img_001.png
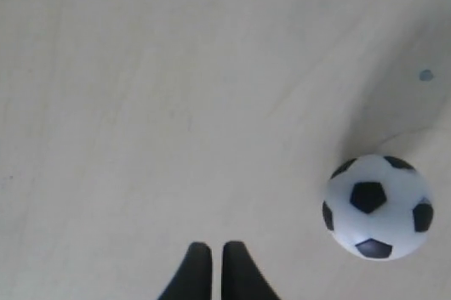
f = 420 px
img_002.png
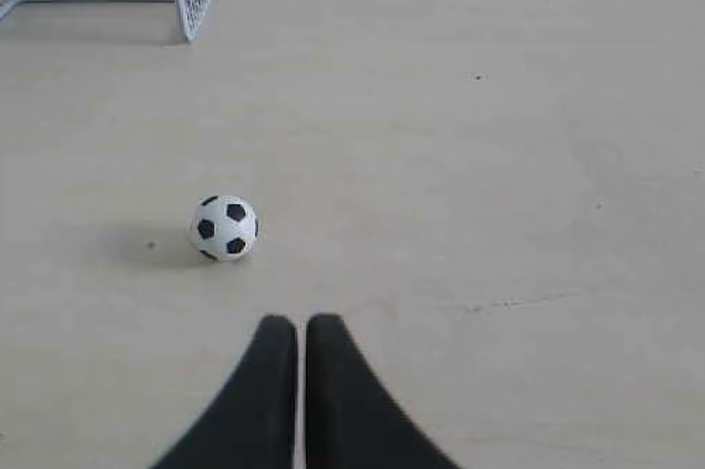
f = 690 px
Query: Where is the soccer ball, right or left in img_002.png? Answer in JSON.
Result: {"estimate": "left"}
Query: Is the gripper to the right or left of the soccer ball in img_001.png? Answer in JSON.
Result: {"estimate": "left"}
